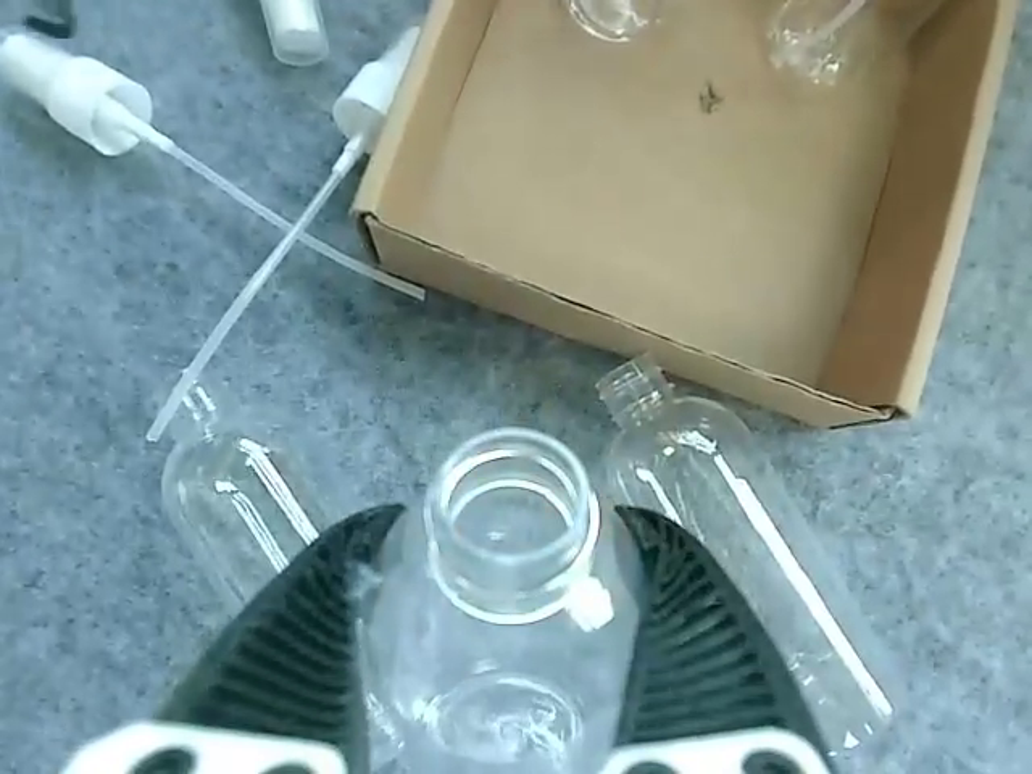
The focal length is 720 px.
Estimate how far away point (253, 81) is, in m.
0.232
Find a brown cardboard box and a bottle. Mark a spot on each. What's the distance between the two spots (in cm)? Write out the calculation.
Brown cardboard box: pixel (765, 241), depth ≈ 23.5 cm
Bottle: pixel (682, 458), depth ≈ 22.2 cm
Gap across the image ≈ 7.5 cm
Depth gap = 23.5 - 22.2 = 1.3 cm
Total distance = √(gap across the image² + depth gap²) = √(7.5² + 1.3²) = 7.6 cm
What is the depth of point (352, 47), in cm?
23.6
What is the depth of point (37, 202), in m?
0.220
